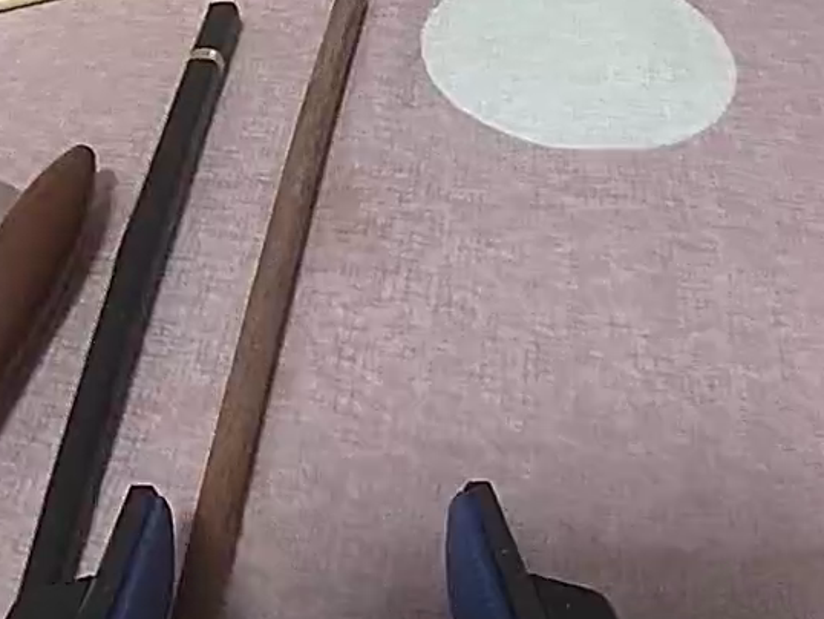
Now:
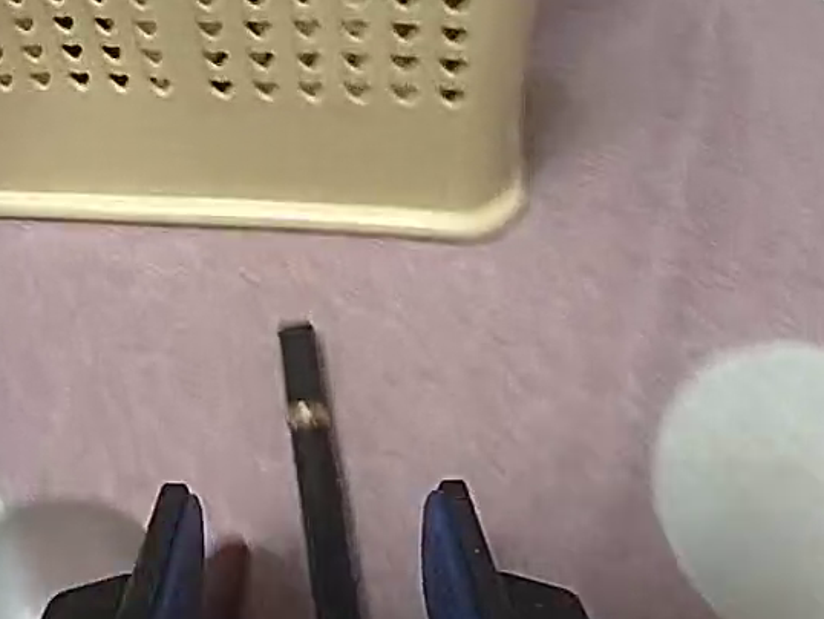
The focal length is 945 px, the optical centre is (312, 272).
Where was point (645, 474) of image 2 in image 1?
[416, 57]
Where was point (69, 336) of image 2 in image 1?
out of view
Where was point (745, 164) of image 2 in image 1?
out of view
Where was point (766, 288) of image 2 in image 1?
out of view
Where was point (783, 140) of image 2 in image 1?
out of view
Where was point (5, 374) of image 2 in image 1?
out of view
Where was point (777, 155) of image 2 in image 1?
out of view
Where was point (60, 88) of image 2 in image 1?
out of view
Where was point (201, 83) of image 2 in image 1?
out of view
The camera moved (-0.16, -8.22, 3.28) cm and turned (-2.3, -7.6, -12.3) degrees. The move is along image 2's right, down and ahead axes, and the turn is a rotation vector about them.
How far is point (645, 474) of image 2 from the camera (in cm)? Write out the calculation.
In image 1: (416, 57)
Lens distortion: too large to triangulate
Estimated depth ≈ 16.2 cm
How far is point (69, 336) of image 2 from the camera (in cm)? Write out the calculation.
In image 1: out of view, so can't triangulate
Estimated depth ≈ 19.2 cm
